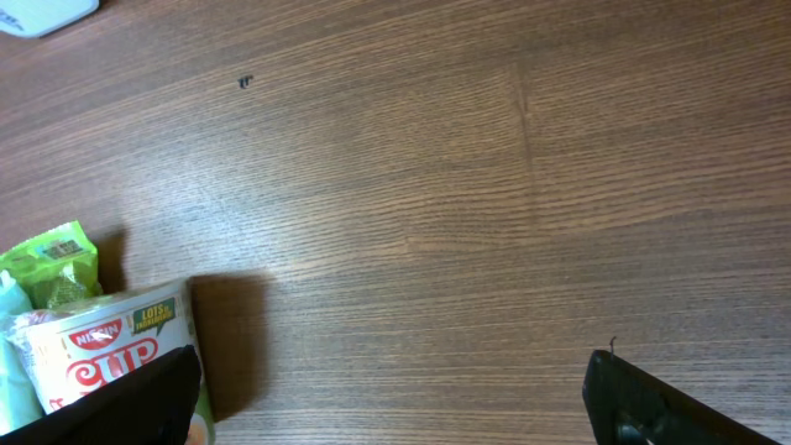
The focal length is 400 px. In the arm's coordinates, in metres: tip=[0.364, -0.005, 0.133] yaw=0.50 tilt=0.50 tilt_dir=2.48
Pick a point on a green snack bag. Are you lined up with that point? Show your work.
Green snack bag: pixel (51, 263)
Where the gripper would land: (445, 287)
Gap right in the image ≈ -0.276 m
Gap up in the image ≈ 0.007 m
Image right, in the arm's axes = (cos(yaw), sin(yaw)) = (cos(0.50), sin(0.50)) = (0.878, 0.479)
Image up, in the arm's axes = (-sin(yaw), cos(yaw)) = (-0.479, 0.878)
Move = gap right × image right + gap up × image up = -0.276 × (0.878, 0.479) + 0.007 × (-0.479, 0.878) = (-0.246, -0.126) m
New position = tip + move = (0.364, -0.005) + (-0.246, -0.126) = (0.118, -0.131) m
Distance to move = √((-0.246)² + (-0.126)²) = 0.276 m
Lined up (within 0.02 m)? 0.276 ≥ 0.02, so no
